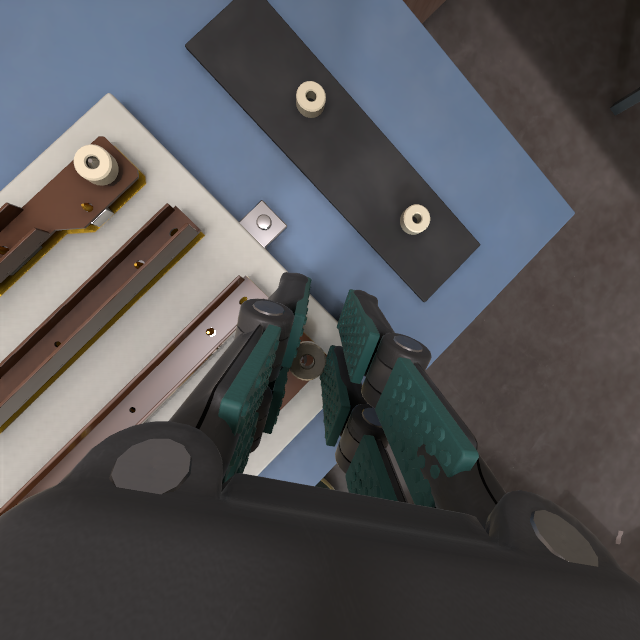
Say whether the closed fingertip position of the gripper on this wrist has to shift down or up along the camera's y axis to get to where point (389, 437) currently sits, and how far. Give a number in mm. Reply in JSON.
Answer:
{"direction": "down", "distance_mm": 19}

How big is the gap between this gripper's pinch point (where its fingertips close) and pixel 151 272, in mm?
109

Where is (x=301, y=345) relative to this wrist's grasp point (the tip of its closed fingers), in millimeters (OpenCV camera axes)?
(-7, 0, 17)

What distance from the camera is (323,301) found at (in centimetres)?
20.9

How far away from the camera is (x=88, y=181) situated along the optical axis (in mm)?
169

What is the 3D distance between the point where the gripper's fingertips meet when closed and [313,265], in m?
0.093

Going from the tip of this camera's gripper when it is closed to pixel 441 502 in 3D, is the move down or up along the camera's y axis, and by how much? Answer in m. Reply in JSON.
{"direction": "down", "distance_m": 0.023}

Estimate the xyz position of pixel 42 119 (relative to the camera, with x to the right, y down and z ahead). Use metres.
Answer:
(-0.171, -0.123, 0.184)

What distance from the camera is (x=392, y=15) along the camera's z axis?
0.205 m

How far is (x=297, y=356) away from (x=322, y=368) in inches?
0.54

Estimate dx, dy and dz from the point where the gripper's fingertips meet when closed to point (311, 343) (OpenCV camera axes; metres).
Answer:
(-0.002, -0.001, 0.018)

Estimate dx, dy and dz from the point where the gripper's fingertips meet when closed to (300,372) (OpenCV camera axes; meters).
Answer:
(-0.008, 0.013, 0.018)

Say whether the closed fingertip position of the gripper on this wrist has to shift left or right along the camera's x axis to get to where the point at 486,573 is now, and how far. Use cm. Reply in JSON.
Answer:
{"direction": "right", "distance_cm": 2.0}

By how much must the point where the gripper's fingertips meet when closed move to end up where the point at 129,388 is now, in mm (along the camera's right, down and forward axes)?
(-103, 25, 35)

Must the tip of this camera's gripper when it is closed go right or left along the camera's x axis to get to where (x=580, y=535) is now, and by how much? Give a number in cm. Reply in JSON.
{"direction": "right", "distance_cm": 3.9}

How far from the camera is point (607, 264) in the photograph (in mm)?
1131

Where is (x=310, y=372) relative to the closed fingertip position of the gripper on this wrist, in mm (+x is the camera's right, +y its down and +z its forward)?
(-3, 13, 18)

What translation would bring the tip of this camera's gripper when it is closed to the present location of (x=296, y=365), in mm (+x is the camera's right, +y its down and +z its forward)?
(-10, 10, 18)

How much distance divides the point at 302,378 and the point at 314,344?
18 millimetres

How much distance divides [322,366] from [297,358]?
1.3 cm
